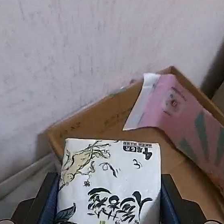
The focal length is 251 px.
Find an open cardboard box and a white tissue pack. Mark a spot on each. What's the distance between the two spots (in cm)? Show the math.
Open cardboard box: at (184, 166), depth ≈ 33.3 cm
White tissue pack: at (109, 205), depth ≈ 10.1 cm
Difference across the image ≈ 10.5 cm
Depth difference = 33.3 - 10.1 = 23.2 cm
Straight-line distance = √(difference across the image² + depth difference²) = √(10.5² + 23.2²) = 25.5 cm
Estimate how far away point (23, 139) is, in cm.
22.7
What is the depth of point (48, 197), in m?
0.098
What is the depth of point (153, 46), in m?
0.255
